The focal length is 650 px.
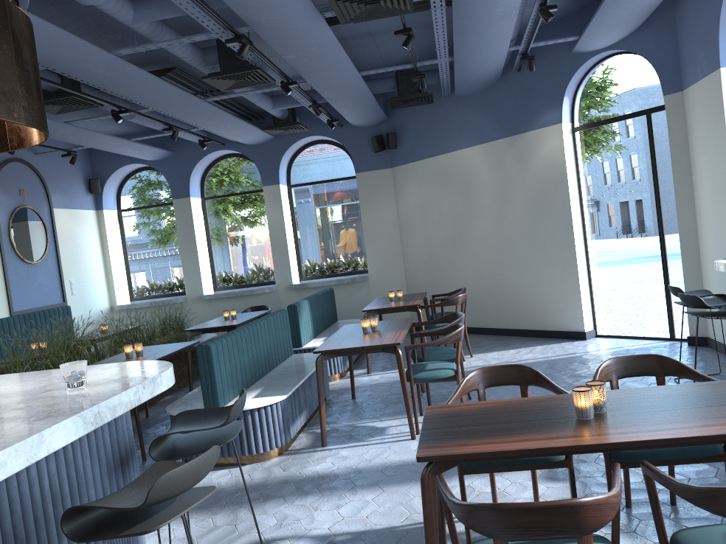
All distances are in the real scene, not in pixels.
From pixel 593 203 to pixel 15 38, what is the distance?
6826 millimetres

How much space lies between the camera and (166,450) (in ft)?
9.34

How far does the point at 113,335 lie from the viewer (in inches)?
329

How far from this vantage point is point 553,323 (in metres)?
8.45

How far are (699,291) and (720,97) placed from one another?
176 cm

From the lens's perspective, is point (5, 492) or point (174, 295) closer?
point (5, 492)

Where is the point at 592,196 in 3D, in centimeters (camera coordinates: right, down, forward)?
(281, -92, 799)

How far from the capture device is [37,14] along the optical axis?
226 inches

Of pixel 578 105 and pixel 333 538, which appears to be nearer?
pixel 333 538

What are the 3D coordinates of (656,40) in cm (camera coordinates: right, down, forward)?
(310, -244, 691)

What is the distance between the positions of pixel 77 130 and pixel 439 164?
499 cm

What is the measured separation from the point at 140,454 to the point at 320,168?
6.75 metres

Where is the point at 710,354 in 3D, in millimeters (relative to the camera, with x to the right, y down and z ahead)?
(3470, 822, 6549)

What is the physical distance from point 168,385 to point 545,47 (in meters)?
6.79

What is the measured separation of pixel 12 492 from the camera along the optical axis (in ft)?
7.22

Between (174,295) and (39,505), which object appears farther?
(174,295)

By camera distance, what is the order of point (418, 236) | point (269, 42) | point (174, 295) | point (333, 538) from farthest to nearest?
point (174, 295)
point (418, 236)
point (269, 42)
point (333, 538)

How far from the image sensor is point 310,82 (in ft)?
24.4

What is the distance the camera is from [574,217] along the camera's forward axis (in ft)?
26.4

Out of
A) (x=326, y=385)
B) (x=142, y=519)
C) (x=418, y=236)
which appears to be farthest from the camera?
(x=418, y=236)

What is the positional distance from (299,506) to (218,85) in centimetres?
463

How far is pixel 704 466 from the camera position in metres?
3.83

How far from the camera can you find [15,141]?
122 inches
